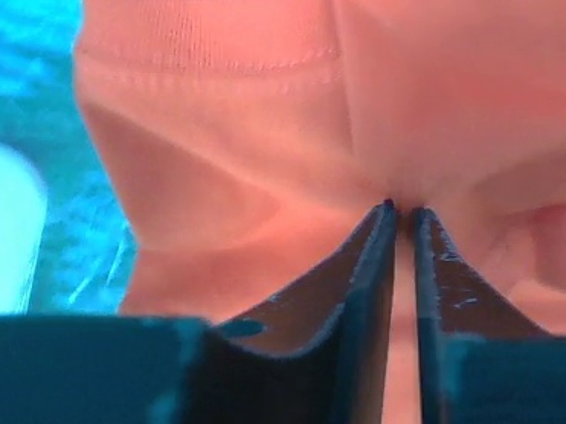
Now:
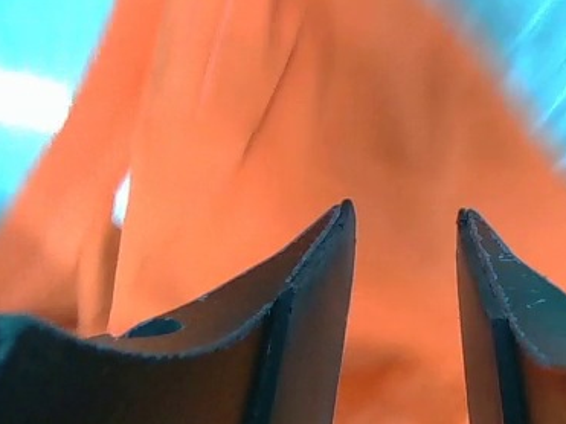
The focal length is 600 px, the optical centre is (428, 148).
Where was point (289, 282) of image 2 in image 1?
on the gripper
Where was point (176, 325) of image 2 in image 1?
on the gripper
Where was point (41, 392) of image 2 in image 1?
on the gripper
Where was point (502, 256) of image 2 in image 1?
on the gripper
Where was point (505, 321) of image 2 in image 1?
on the gripper
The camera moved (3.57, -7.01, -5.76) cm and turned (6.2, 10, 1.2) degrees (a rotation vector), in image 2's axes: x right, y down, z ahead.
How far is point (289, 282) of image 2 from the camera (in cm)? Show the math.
Same point in image 1: it moves with the camera, so can't triangulate
Estimated depth ≈ 9.4 cm
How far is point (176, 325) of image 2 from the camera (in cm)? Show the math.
Same point in image 1: it moves with the camera, so can't triangulate
Estimated depth ≈ 7.5 cm
